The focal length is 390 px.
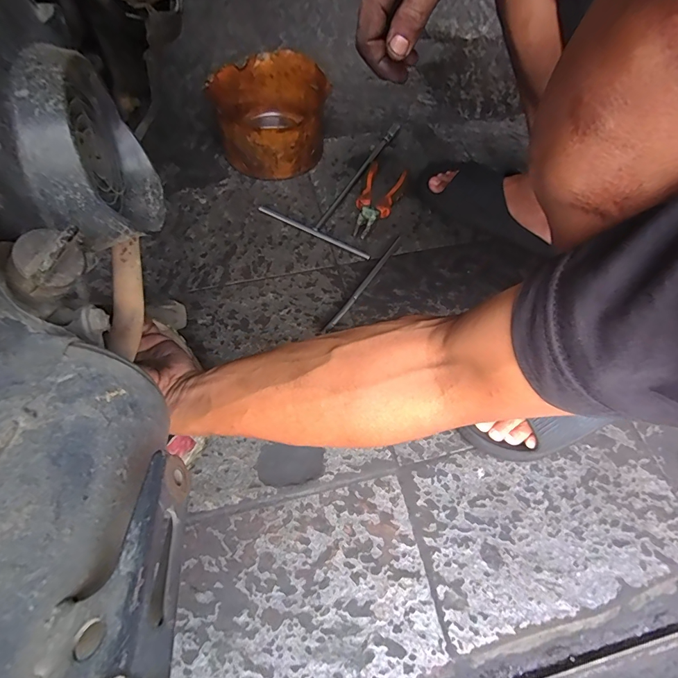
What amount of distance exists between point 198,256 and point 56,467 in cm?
46.7

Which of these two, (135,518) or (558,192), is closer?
(135,518)

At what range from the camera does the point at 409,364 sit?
0.876ft

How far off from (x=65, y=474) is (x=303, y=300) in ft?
1.359

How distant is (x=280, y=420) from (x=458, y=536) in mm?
254

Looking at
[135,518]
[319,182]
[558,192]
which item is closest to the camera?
[135,518]

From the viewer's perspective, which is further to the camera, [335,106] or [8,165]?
[335,106]

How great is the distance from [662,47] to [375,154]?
59.2cm

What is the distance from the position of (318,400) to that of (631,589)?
0.393 metres

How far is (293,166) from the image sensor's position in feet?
2.111

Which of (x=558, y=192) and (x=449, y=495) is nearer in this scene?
(x=558, y=192)

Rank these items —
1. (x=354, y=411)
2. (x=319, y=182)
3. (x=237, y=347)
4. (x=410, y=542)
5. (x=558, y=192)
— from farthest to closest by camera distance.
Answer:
(x=319, y=182), (x=237, y=347), (x=410, y=542), (x=354, y=411), (x=558, y=192)

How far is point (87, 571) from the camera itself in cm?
14.2

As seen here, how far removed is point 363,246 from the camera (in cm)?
59.9

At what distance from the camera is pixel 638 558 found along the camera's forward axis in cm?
40.9

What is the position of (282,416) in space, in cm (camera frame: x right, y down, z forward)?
(-4.3, 5.8, 29.5)

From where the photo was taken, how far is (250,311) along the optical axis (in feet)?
1.763

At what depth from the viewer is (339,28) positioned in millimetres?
878

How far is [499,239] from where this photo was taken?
60.9 cm

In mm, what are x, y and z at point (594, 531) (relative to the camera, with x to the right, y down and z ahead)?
(273, 206, 421)

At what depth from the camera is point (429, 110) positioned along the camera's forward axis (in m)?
0.749

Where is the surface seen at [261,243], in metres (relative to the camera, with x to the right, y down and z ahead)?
(-0.118, -0.145, 0.595)

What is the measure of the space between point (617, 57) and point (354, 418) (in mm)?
222
